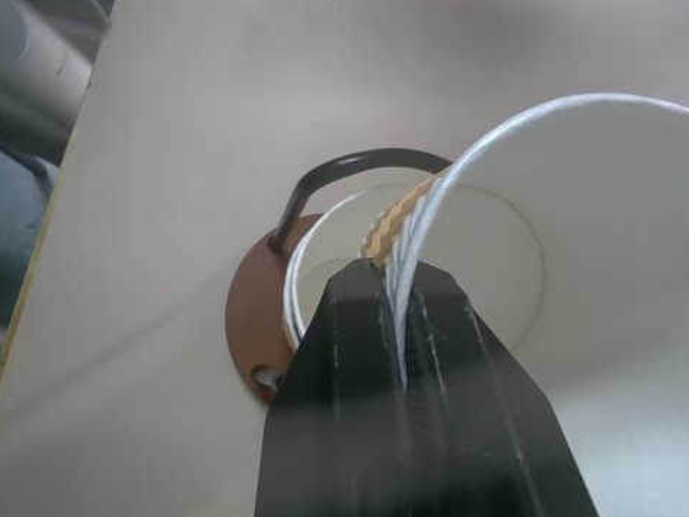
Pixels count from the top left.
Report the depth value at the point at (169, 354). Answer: Close to 27.3cm.
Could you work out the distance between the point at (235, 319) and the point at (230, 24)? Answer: I get 16.2cm.
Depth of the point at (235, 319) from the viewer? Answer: Approximately 27.5cm.
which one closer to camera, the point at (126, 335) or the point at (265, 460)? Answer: Pretty sure it's the point at (265, 460).
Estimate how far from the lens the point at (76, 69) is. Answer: The camera is 47.4cm from the point at (76, 69).
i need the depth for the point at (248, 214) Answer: 29.2cm from the camera.
